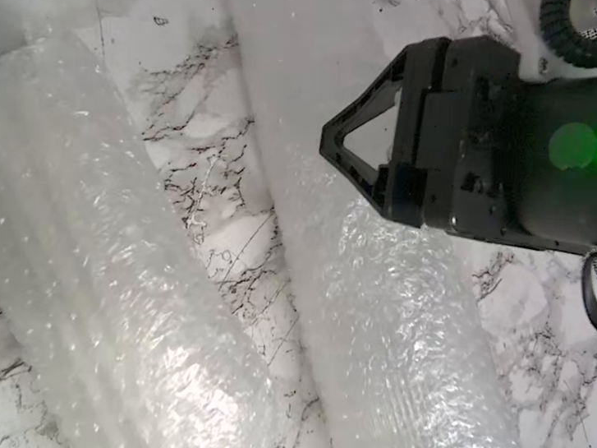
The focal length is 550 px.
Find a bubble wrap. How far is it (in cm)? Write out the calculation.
Position in the image: (144, 362)
Opposite edges: (51, 410), (233, 318)
Apparent span = sqrt((233 - 51)^2 + (410 - 318)^2) = 204 px
Physical span ≈ 7.1 cm
Depth = focal length * physical span / apparent span = 550 * 7.1 / 204 = 19.1 cm
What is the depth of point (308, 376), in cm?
30.9
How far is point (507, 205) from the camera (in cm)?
18.3
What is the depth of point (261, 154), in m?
0.32
